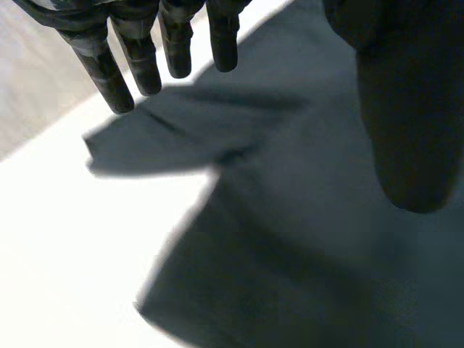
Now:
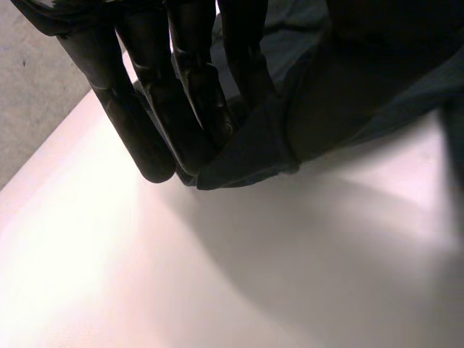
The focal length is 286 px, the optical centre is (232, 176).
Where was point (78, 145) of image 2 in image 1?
[38, 163]
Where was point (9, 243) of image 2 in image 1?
out of view
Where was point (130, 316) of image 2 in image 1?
[39, 283]
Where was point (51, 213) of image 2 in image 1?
[2, 212]
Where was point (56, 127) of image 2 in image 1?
[24, 146]
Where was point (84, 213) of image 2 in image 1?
[28, 214]
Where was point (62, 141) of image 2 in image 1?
[26, 157]
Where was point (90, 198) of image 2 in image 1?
[36, 204]
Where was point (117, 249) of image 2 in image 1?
[44, 240]
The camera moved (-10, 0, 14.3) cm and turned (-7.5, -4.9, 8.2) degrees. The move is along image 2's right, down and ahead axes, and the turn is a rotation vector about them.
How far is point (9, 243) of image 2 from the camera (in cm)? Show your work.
In image 1: out of view, so can't triangulate
Depth ≈ 38.0 cm
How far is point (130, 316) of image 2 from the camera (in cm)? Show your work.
In image 1: (39, 283)
Lens distortion: small
With the camera's turn undone = (39, 283) rotated by (7.5, 4.9, -8.2) degrees = (93, 260)
Shift in y = 260 - 316 = -56 px
Pixels from centre = 260 - 176 = 84 px
Depth = (focal length × move down - pixels from centre × move ahead) / shift = (286 × 0 - 84 × 14.3) / (-56) = (0 - 1201.2) / (-56) = -1201.2 / (-56) = 21.4 cm
